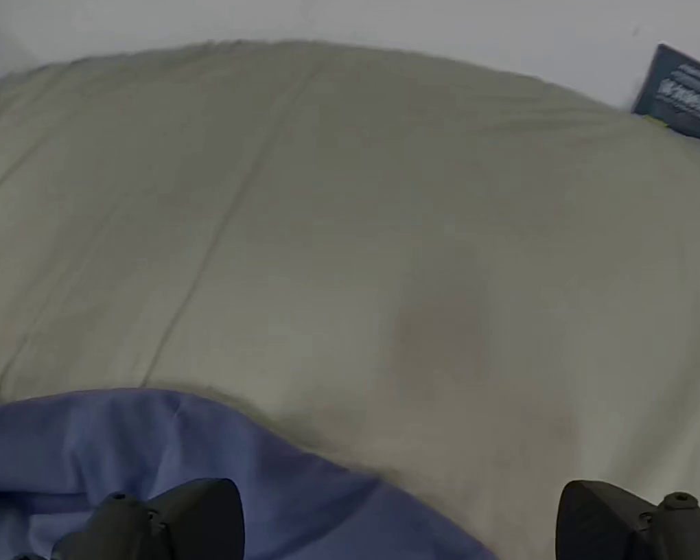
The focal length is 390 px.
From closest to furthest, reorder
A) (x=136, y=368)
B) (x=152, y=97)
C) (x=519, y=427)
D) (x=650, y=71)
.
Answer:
1. (x=519, y=427)
2. (x=136, y=368)
3. (x=152, y=97)
4. (x=650, y=71)

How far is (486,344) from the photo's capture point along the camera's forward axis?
0.193 m

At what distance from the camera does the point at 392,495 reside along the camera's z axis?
142mm

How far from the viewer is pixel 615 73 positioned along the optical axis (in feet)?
1.655

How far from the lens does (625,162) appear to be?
0.337 m

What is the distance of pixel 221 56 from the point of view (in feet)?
1.674

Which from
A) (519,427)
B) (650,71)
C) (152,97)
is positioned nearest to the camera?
(519,427)

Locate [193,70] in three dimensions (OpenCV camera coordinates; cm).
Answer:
(-22.4, -29.3, 47.5)

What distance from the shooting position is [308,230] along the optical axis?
0.820 feet

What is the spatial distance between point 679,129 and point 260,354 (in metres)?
0.795

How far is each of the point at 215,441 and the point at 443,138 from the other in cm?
30.7

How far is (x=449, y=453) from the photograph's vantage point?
157 mm

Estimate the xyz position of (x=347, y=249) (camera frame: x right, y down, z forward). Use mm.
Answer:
(-2, -19, 239)

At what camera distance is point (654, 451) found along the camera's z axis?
0.478ft

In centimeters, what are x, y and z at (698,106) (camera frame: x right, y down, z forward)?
(61.3, -34.0, 47.0)

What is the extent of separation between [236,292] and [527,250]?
0.185m

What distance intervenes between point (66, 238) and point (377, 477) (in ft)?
0.912

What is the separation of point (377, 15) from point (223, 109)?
1.189 ft

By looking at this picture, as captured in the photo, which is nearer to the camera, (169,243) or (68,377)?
(68,377)

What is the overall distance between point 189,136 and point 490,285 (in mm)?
300

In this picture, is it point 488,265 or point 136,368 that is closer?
point 136,368

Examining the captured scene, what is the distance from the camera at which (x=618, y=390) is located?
0.559 ft

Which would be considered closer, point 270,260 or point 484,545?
point 484,545
